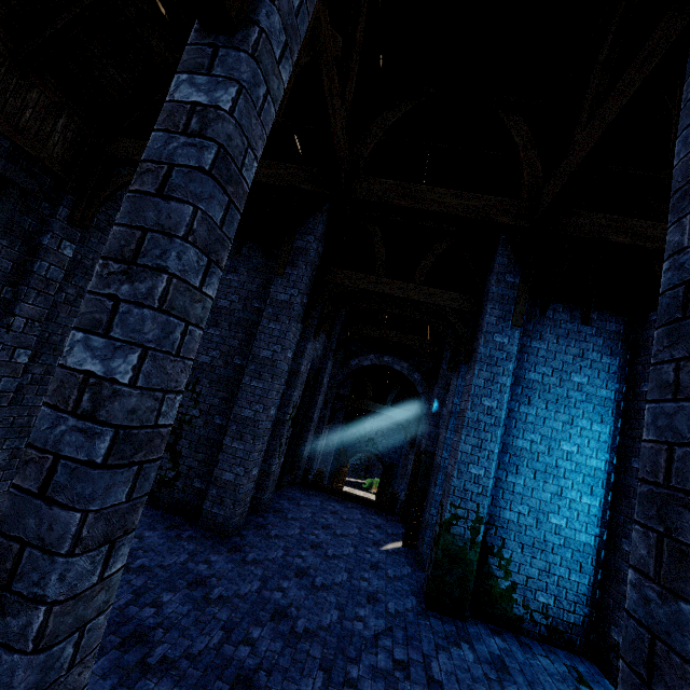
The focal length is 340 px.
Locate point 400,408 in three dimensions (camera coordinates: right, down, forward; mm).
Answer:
(4174, 4742, 25938)

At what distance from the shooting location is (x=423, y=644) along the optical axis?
589 centimetres

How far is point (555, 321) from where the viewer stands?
812 centimetres

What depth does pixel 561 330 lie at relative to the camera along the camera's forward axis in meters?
8.06

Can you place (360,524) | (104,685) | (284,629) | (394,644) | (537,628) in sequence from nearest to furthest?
(104,685)
(284,629)
(394,644)
(537,628)
(360,524)

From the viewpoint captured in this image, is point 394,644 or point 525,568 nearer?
point 394,644

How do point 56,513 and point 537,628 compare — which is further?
point 537,628

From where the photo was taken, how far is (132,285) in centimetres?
181

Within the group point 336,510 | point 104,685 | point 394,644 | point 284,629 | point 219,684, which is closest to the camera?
point 104,685

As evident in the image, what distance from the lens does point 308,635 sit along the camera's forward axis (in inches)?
210

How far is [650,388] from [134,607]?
6.62 m

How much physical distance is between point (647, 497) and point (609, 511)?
24.2ft

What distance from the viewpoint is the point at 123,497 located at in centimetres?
182

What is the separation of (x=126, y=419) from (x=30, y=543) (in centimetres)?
68

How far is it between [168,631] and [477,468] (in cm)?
604

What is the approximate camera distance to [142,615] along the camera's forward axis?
4.85 m

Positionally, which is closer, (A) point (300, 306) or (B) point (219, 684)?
(B) point (219, 684)

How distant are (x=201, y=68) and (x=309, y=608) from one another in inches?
291

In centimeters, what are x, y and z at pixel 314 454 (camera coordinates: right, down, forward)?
(-145, 517, 1631)

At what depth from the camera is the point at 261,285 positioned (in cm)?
918

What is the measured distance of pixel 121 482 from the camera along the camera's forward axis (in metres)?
1.78

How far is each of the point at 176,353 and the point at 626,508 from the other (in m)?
8.70

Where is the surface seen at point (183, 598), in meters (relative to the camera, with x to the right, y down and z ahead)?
(-2.52, 3.98, 5.40)
